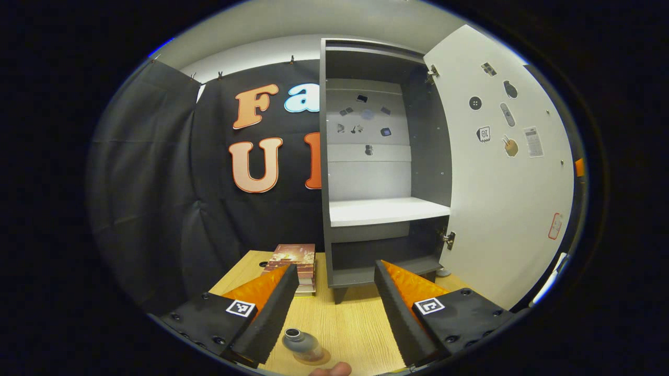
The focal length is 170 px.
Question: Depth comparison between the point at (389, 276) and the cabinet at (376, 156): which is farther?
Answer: The cabinet at (376, 156), I'd say.

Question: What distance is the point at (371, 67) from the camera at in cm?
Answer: The camera is 46.6 centimeters from the point at (371, 67).

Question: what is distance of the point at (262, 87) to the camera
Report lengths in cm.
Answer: Approximately 77.1 centimeters.

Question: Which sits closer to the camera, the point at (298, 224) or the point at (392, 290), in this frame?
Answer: The point at (392, 290) is nearer.

